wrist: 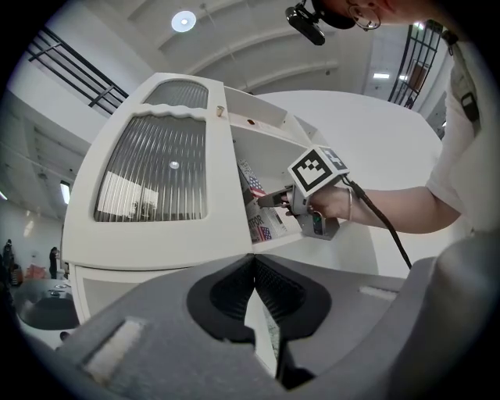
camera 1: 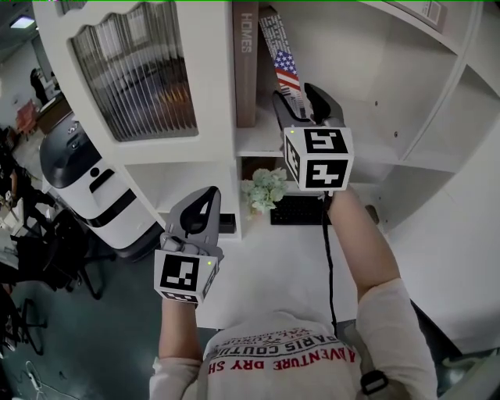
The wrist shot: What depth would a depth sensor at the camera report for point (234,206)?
Around 185 mm.
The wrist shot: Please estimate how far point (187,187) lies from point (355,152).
Just about 967 mm.
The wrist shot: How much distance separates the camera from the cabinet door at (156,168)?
I'd estimate 161 mm.
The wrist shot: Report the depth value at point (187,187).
Approximately 174 mm.
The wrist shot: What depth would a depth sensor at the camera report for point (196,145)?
210 mm, roughly.
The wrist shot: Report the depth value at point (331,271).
Depth: 66 mm.
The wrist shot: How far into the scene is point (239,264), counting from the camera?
Approximately 88 mm.
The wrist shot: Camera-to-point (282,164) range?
Looks like 535 mm.
